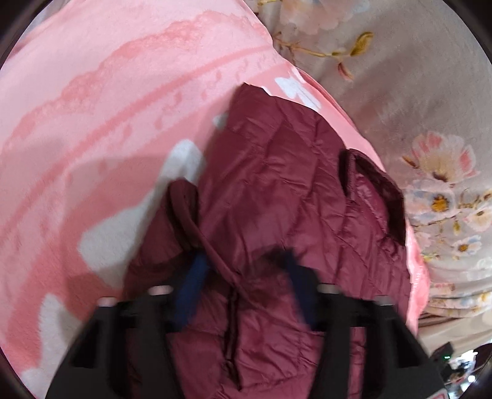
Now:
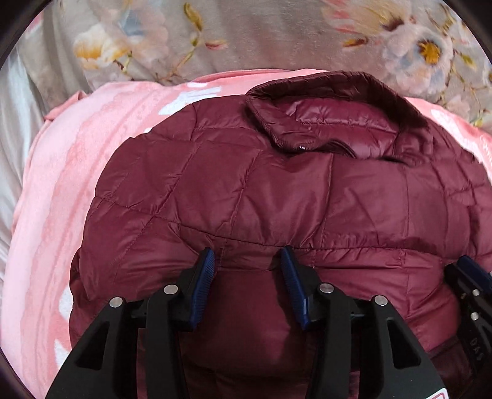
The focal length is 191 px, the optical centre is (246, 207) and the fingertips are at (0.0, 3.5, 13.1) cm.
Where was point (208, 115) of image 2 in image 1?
[323, 140]
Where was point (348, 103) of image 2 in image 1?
[379, 198]
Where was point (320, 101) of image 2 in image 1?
[370, 185]
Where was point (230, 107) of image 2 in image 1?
[335, 146]
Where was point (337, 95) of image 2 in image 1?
[378, 188]
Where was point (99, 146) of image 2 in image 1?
[216, 55]
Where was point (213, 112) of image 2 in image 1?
[326, 140]
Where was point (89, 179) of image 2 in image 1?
[187, 80]
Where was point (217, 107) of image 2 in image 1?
[330, 137]
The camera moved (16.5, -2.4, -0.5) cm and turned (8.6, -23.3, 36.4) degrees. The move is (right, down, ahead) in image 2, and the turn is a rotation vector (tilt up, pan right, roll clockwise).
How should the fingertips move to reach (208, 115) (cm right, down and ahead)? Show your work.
In image 1: (323, 140)
Lens distortion: large, but it mostly cancels out here
Without the rotation = (323, 140) rotated by (-8.6, 23.3, -36.4) degrees = (359, 95)
Parallax in x = 359 − 208 = 151 px
Pixels from centre = 359 − 246 = 113 px
Depth = (focal length × move right − pixels from centre × move ahead) ÷ parallax = (191 × 16.5 − 113 × (-0.5)) ÷ 151 = (3151.5 − (-56.5)) ÷ 151 = 3208 ÷ 151 = 21.2 cm
Right of the camera ≈ -4.6 cm
Down from the camera ≈ -11.2 cm
Offset = (right, down, depth) − fingertips = (-4.6, -11.2, 21.2) − (0.0, 3.5, 13.1) = (-4.6, -14.7, 8.1) cm
Would closing now pinch that exact spot? no
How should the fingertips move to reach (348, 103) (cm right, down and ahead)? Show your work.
In image 1: (379, 198)
Lens distortion: too large to triangulate
Depth ≈ 20.4 cm
Right of the camera ≈ 13.9 cm
Down from the camera ≈ -14.1 cm
Offset = (right, down, depth) − fingertips = (13.9, -14.1, 20.4) − (0.0, 3.5, 13.1) = (13.9, -17.6, 7.3) cm
Would closing now pinch that exact spot? no
